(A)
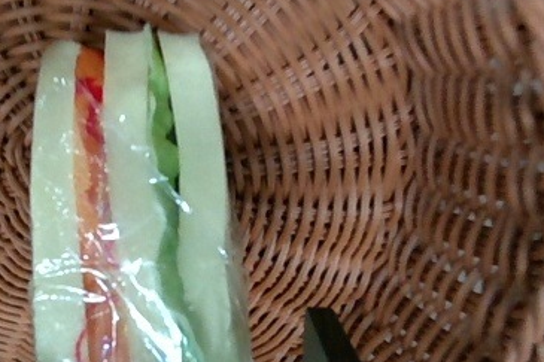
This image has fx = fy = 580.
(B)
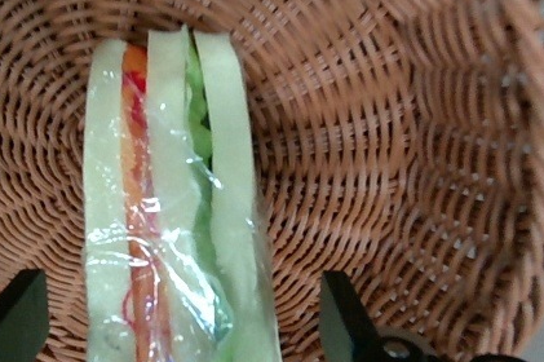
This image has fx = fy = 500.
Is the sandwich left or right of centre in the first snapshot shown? Left
